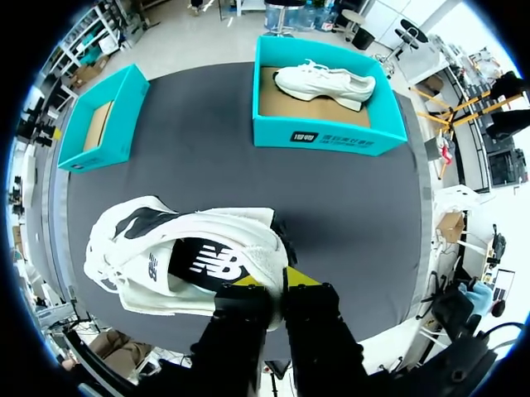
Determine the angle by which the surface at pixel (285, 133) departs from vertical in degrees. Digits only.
2

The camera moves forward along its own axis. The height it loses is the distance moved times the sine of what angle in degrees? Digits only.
85

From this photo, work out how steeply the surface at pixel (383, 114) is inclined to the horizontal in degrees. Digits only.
89

